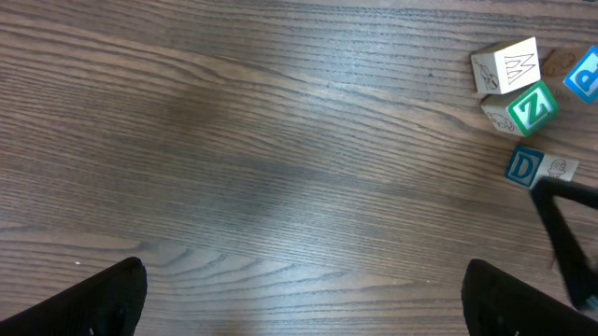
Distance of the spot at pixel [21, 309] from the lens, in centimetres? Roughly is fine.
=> 27 centimetres
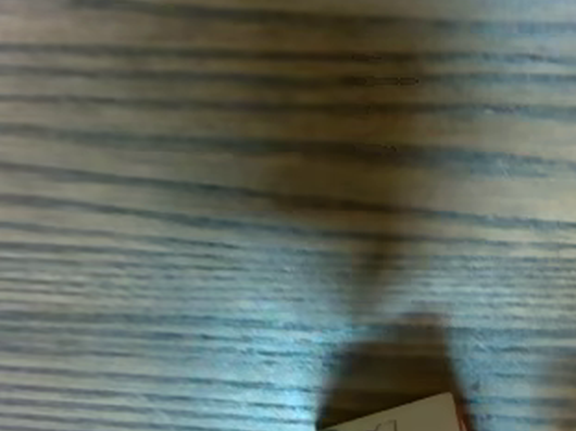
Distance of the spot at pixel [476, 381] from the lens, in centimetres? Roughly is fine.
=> 11 centimetres
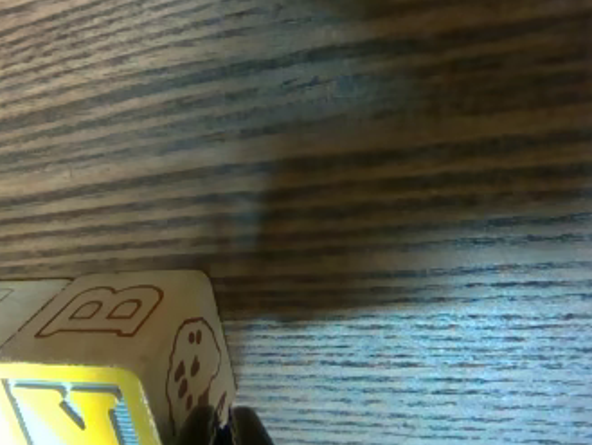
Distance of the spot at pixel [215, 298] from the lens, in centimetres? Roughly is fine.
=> 11 centimetres
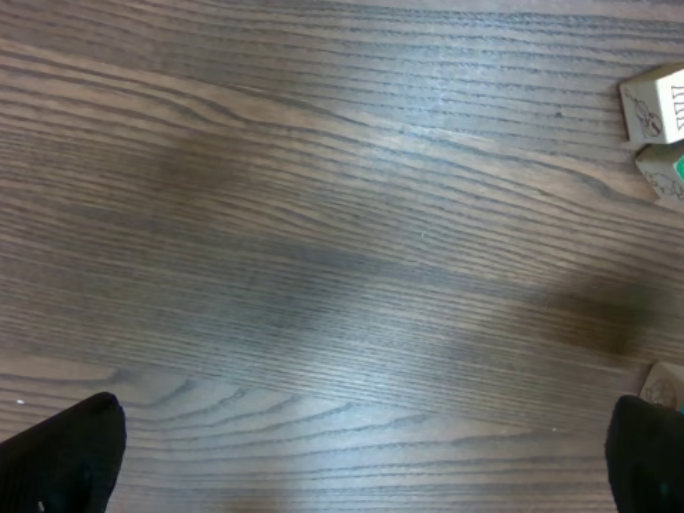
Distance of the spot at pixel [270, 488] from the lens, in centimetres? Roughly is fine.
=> 29 centimetres
